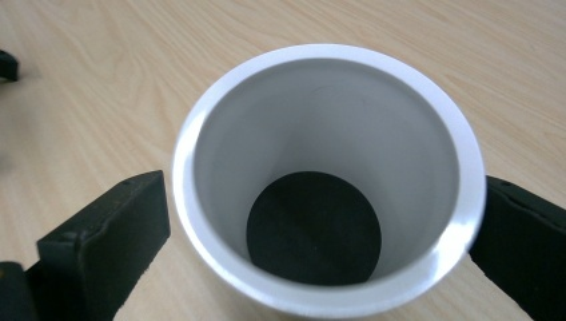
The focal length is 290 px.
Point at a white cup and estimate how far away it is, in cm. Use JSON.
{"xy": [325, 109], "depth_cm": 12.1}
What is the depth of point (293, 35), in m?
0.25
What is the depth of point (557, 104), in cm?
20.2
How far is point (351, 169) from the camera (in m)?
0.14
